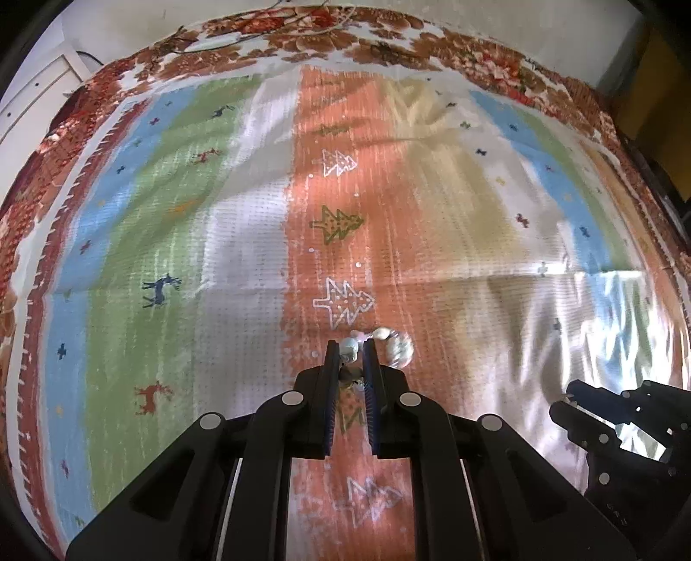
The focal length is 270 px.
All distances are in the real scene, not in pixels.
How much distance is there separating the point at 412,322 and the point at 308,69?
1.421ft

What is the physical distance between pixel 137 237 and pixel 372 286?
0.22 metres

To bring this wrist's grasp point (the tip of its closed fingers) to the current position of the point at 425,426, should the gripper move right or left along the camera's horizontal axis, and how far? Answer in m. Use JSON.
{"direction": "right", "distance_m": 0.020}

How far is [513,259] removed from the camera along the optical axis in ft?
0.69

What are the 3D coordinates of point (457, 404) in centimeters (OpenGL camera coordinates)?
(7.4, -8.2, -15.9)

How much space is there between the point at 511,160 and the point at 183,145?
0.42m

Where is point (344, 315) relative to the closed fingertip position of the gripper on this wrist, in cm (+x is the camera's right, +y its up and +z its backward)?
(-0.4, 1.4, -5.0)

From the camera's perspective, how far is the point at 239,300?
17.5 cm

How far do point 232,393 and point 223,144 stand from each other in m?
0.25

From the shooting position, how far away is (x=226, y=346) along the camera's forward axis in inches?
6.28

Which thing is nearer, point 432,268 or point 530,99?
point 432,268

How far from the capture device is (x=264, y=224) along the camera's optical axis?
202 mm

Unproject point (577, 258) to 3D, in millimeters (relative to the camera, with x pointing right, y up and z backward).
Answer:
(264, 31, -224)

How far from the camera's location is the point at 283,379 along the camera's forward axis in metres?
0.16

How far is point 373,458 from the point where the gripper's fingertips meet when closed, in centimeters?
7.6

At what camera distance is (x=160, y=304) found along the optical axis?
0.16m

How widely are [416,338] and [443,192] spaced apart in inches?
5.86

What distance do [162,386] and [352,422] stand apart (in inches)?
5.21

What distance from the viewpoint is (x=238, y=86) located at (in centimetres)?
30.3

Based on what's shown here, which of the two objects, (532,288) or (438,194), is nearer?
(532,288)

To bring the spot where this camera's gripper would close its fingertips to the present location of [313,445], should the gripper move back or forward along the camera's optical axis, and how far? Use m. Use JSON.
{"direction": "back", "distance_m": 0.071}

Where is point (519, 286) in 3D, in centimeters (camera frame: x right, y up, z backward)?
(15.0, -0.1, -20.0)

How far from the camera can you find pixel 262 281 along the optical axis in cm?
18.3

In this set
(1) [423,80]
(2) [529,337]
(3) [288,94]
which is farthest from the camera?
(1) [423,80]

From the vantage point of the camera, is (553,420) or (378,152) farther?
(378,152)

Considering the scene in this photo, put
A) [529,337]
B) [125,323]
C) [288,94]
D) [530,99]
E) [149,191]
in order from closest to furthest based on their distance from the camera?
[125,323], [529,337], [149,191], [288,94], [530,99]

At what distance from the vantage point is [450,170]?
256mm
